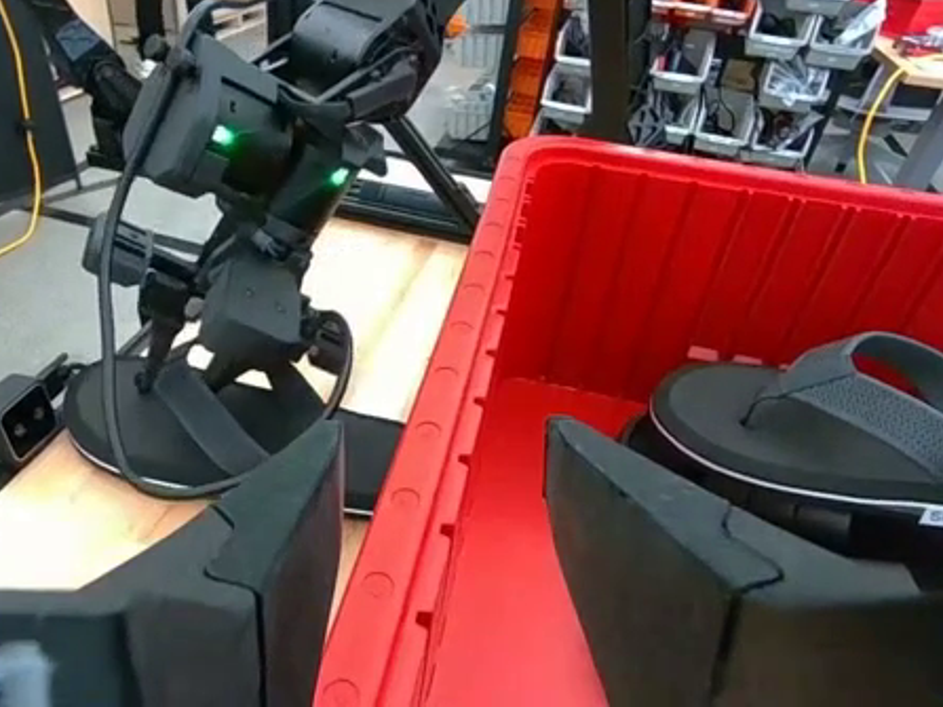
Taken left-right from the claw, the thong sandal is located 9.8 inches to the right.
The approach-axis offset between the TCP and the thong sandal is 10.4 inches.
